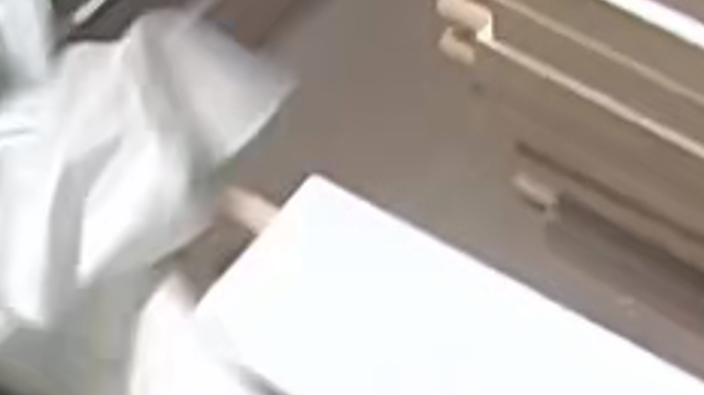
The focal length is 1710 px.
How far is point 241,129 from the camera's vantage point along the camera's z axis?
0.378m

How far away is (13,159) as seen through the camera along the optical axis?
1.093ft

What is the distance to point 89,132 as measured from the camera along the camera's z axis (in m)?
0.334

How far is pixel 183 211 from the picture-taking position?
339 mm

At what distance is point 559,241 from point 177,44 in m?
0.134

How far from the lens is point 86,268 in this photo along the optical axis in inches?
12.80

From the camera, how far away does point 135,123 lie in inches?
13.40

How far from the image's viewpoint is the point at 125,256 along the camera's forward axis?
1.083ft

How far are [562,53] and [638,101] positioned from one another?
0.020 meters

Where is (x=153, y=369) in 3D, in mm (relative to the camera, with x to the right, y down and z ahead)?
(-39, 34, 340)

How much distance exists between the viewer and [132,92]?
347 millimetres

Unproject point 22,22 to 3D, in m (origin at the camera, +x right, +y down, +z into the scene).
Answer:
(-0.081, -0.043, 0.419)

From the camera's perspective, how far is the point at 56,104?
0.347 meters

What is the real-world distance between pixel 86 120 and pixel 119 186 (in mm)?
16

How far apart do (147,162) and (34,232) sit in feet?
0.097

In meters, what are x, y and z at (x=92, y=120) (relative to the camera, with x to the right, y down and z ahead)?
(-0.051, -0.015, 0.339)
